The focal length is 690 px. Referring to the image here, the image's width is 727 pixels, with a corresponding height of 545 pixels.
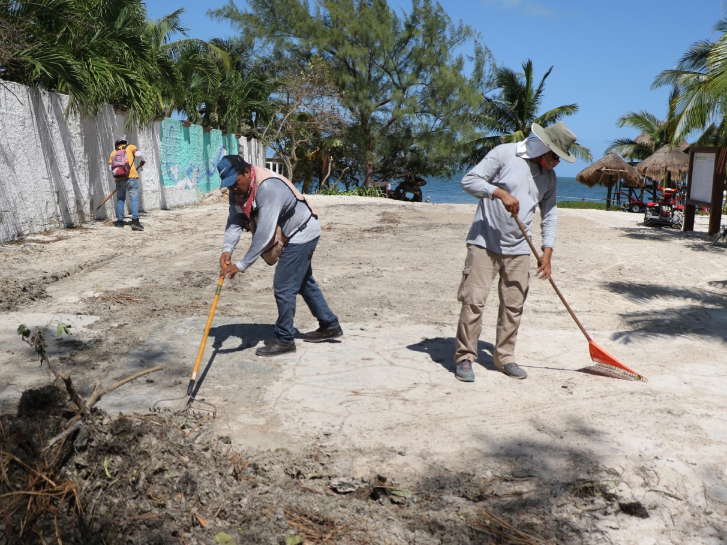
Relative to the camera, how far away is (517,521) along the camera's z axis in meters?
2.87

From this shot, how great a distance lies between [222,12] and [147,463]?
1344 inches

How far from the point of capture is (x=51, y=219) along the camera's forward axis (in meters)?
11.1

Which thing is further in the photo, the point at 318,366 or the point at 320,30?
the point at 320,30

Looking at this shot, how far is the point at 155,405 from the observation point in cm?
398

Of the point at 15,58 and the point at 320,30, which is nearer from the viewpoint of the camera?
the point at 15,58

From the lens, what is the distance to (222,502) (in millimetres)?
2854

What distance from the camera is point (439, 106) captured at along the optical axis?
33.9m

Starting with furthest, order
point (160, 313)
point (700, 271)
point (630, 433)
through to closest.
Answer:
point (700, 271) → point (160, 313) → point (630, 433)

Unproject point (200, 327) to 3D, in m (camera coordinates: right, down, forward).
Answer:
(-1.38, 0.46, 5.80)

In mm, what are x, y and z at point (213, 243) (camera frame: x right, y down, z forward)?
(-2401, -460, 10955)

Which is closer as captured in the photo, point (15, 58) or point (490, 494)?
point (490, 494)

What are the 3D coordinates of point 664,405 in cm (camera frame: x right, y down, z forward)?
(187, 83, 427)

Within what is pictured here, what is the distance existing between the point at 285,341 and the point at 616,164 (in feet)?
95.5

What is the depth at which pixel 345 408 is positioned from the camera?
413 cm

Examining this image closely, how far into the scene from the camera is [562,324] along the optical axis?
640cm

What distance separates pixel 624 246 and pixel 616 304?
5.40 metres

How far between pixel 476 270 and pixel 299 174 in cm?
3199

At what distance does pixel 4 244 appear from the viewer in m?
9.44

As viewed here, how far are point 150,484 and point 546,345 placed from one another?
376 cm

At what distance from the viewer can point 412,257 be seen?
10030 mm

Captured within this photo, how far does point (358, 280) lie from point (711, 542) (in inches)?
223

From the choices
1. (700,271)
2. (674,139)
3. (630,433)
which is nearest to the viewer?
(630,433)
